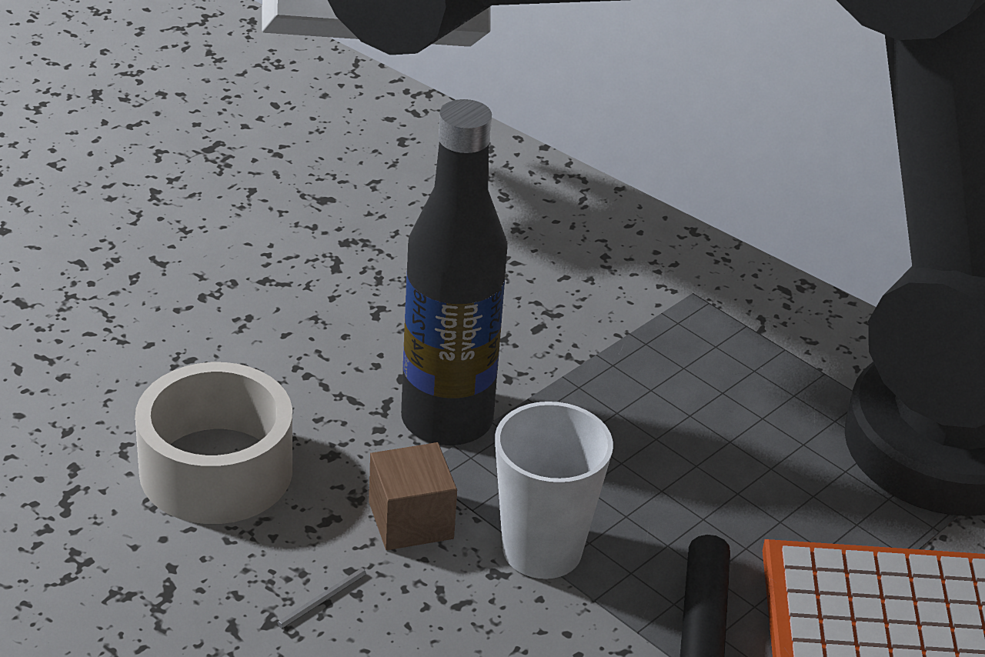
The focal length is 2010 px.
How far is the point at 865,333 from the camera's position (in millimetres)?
1392

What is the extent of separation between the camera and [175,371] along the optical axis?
4.084 feet

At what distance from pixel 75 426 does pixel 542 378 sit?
30.5 centimetres

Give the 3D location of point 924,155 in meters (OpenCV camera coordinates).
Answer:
(0.248, -0.099, 1.153)

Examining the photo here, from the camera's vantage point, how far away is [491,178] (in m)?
1.509

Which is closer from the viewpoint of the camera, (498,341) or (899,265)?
(498,341)

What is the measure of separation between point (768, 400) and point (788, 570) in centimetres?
17.2

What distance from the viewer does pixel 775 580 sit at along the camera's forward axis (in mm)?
1183

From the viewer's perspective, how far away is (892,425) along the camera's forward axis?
1.264 metres

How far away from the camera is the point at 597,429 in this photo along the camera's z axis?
3.836 ft

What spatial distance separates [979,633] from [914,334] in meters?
0.180

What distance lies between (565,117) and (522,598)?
75.9cm

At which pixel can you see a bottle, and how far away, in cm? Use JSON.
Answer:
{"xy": [455, 289], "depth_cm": 119.7}

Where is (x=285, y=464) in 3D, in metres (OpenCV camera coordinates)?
(-0.126, 0.083, 1.224)

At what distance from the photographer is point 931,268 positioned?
1192 millimetres

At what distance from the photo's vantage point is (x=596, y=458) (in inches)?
46.25

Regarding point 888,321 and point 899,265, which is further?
point 899,265

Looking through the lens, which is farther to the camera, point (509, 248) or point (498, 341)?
point (509, 248)
